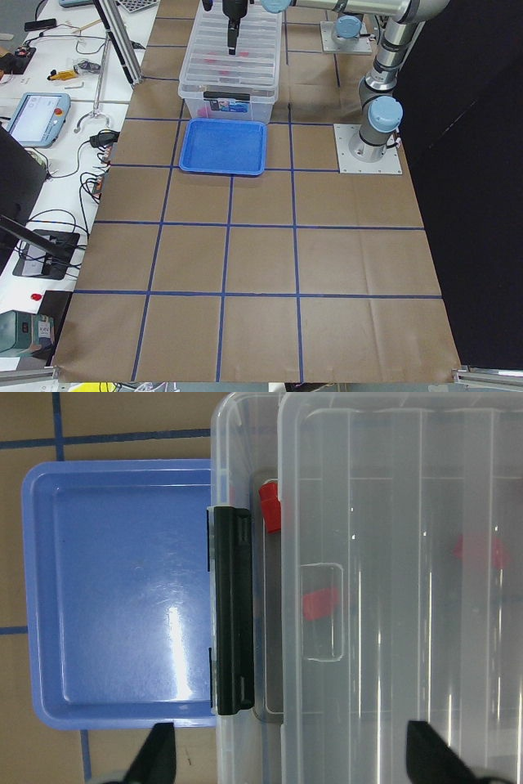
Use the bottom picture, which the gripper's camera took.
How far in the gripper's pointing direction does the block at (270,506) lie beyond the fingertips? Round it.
31 centimetres.
